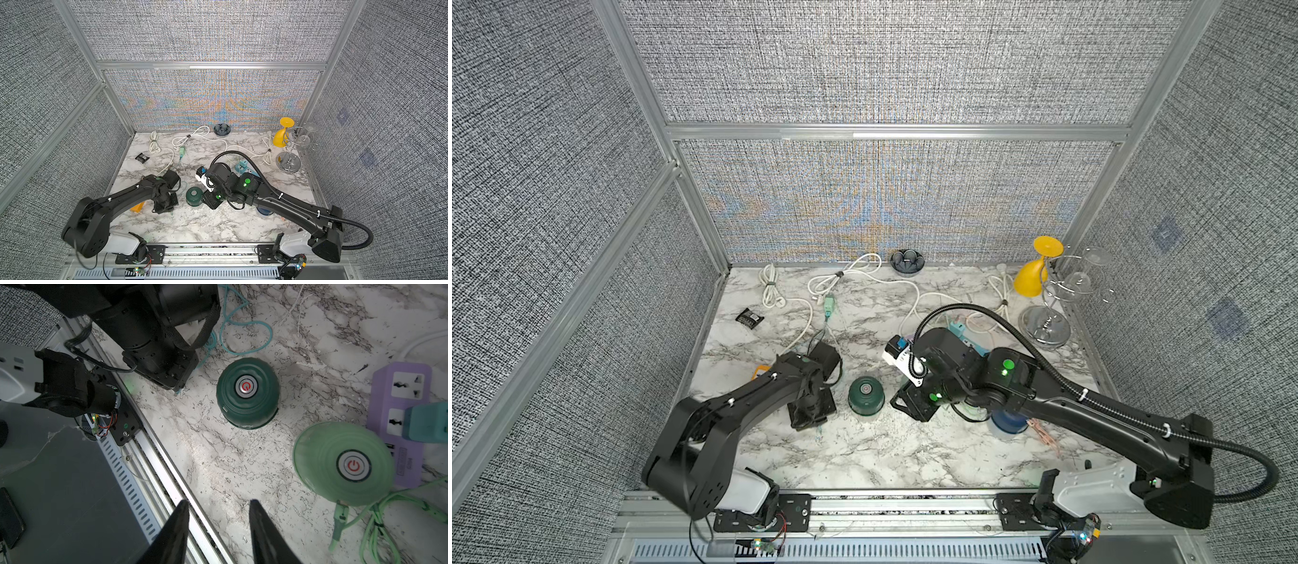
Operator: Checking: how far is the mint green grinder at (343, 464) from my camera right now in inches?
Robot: roughly 6.5 in
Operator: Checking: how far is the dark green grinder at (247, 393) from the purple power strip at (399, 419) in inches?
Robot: roughly 8.6 in
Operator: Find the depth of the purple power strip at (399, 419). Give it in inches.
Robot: roughly 8.9 in
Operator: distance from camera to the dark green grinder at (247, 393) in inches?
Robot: roughly 7.4 in
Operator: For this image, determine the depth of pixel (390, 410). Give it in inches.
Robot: roughly 9.1 in
